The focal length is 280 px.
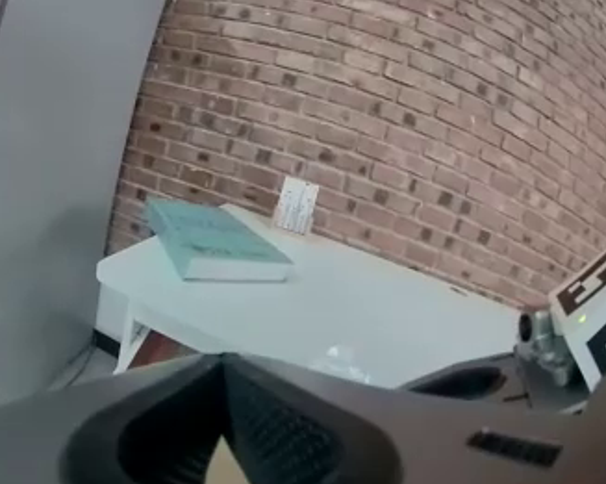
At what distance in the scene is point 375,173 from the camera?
2.675ft

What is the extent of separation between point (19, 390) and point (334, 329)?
0.88 meters

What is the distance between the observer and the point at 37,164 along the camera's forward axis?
0.38m

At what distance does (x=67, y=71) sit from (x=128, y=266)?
0.47m

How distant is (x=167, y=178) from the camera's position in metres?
0.79

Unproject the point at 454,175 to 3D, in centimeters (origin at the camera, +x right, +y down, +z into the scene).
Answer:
(46.0, -18.9, 82.6)

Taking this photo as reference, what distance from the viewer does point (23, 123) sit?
1.027 ft

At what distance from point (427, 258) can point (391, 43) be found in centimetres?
63.9

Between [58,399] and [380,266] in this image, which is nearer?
[58,399]

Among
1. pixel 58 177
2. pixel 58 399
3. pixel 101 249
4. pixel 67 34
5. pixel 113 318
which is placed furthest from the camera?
pixel 113 318

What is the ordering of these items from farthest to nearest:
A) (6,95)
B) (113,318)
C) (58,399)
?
(113,318) > (6,95) > (58,399)

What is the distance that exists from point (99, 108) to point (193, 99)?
0.966 feet

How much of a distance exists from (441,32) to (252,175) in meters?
0.72

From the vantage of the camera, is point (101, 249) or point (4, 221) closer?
point (4, 221)

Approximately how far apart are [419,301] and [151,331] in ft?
1.71

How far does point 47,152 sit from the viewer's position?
15.76 inches

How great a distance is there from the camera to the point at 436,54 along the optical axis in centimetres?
73.4

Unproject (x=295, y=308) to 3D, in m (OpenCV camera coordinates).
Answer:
(-0.008, 0.086, 0.361)

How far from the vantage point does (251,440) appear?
8.8cm

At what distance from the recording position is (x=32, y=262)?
0.45m

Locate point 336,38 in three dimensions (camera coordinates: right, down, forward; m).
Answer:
(0.127, -0.575, 0.710)

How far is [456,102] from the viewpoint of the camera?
77.2 cm

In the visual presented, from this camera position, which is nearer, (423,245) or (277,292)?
(277,292)
